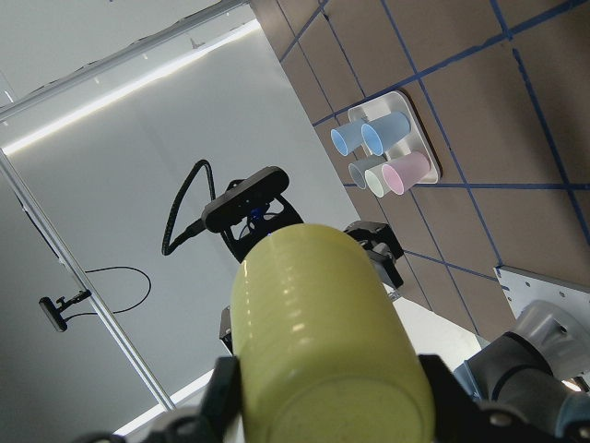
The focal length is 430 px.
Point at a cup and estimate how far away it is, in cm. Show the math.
Location: (382, 133)
Edge pixels: (366, 143), (405, 117)
Size in pixels = sqrt((405 - 366)^2 + (143 - 117)^2) = 47 px
Real size ≈ 9.8 cm
Distance = focal length * real size / size in pixels = 430 * 9.8 / 47 = 89.7 cm
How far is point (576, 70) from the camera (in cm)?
52.1
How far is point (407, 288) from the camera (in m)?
1.526
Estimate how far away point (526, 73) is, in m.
0.589
